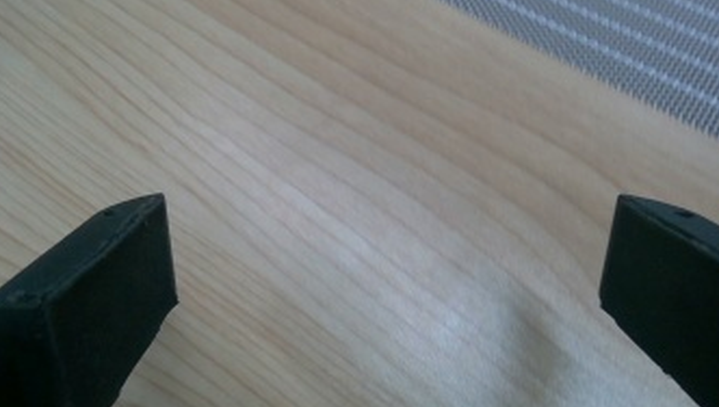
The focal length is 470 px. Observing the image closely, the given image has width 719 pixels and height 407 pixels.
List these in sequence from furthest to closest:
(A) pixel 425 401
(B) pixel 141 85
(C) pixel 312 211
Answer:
(B) pixel 141 85
(C) pixel 312 211
(A) pixel 425 401

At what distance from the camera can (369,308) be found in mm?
122

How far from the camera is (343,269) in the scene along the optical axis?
0.415 ft

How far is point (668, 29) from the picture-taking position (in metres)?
0.164

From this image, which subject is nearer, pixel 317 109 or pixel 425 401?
pixel 425 401

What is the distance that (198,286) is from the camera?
12.4cm

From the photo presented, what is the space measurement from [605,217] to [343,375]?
83mm

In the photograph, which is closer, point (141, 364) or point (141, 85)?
point (141, 364)

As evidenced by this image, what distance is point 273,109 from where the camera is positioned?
0.150 m

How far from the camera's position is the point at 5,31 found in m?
0.167

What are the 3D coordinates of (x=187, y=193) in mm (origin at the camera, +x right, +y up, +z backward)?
(-51, 3, -136)

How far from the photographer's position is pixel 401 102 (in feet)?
0.494

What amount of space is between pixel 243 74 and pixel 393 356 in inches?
4.00

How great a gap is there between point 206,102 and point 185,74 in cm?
1.5

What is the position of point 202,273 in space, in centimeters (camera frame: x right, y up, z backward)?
(-4.2, -1.9, -12.6)

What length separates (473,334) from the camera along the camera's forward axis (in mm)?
119

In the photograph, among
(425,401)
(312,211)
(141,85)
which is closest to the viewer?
(425,401)

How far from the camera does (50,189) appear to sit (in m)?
0.137

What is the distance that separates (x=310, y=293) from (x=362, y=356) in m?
0.021

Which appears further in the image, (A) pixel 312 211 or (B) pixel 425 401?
(A) pixel 312 211

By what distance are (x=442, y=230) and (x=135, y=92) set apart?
11.0 centimetres

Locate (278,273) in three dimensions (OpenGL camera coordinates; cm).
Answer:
(-2.2, -1.9, -12.6)

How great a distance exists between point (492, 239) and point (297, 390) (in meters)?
0.064
